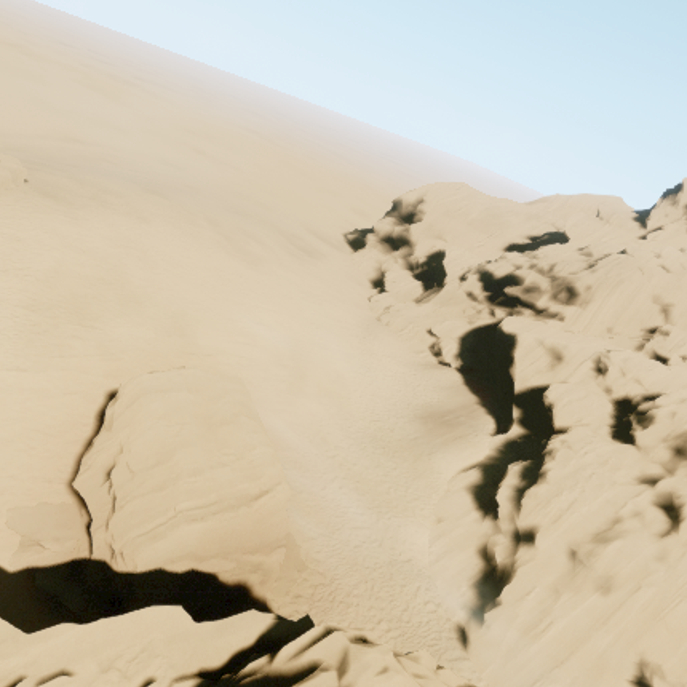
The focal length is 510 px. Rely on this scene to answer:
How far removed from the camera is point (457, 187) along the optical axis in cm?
7564

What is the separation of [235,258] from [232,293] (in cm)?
684

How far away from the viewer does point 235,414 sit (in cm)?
2394

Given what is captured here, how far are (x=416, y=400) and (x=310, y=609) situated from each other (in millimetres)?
21910

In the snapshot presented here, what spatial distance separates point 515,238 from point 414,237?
13113 millimetres

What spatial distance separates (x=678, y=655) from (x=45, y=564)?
2623 cm

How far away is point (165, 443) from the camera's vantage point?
21026mm

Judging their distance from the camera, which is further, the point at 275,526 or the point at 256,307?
the point at 256,307

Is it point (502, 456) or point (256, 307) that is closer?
point (502, 456)

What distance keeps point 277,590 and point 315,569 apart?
2.74 meters

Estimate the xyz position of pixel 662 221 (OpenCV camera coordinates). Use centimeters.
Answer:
(3412, -1331, 5667)

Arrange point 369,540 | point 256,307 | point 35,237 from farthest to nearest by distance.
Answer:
point 256,307
point 35,237
point 369,540

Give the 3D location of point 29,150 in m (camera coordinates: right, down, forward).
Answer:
(-42.24, -25.93, 64.83)

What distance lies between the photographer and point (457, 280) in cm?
5936

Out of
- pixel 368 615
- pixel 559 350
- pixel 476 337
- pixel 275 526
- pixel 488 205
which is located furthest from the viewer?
pixel 488 205

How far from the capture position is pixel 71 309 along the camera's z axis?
2786cm

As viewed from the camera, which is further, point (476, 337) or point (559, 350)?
point (476, 337)

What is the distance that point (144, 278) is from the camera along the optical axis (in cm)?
3351

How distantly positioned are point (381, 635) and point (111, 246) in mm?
28438

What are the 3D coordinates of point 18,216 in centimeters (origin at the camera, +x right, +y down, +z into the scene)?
(-2110, -826, 3145)

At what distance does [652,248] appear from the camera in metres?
53.8

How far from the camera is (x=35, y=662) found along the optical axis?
402 inches

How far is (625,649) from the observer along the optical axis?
24286 millimetres
